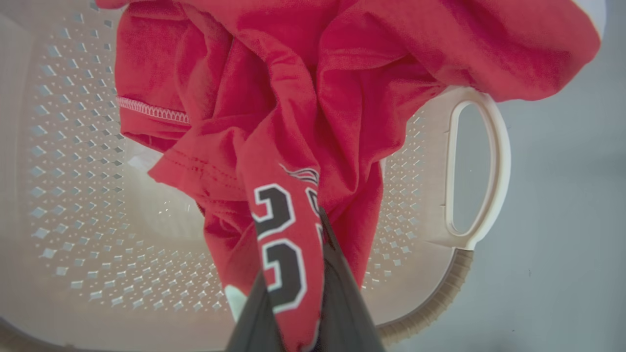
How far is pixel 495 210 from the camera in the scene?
0.119 m

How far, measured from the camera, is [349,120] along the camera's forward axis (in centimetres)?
12.0

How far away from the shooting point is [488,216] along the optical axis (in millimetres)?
121
